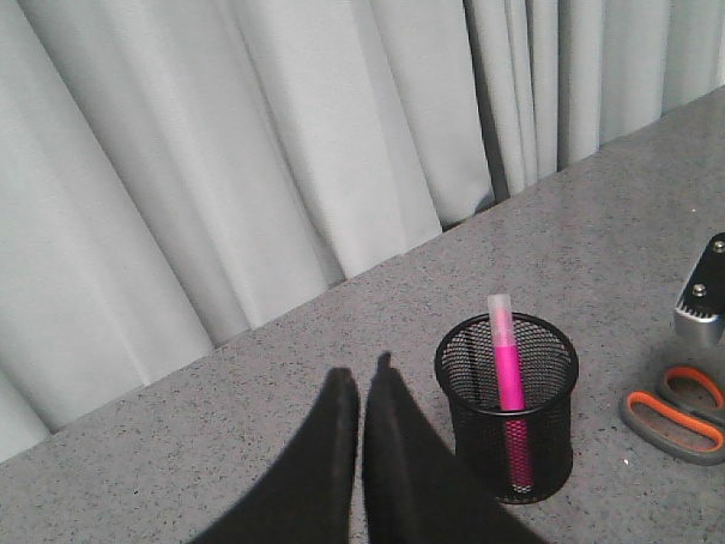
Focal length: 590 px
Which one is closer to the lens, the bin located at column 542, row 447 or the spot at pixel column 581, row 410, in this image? the bin located at column 542, row 447
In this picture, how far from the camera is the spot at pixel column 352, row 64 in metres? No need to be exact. 0.51 m
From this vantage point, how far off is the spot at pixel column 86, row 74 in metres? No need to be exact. 0.45 m
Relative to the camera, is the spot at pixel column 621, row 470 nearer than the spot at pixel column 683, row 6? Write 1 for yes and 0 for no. 1
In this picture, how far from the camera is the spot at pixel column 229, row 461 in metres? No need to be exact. 0.48 m
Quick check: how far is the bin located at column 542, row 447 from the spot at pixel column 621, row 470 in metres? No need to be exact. 0.08 m
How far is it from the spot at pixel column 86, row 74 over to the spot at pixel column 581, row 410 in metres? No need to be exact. 0.45 m
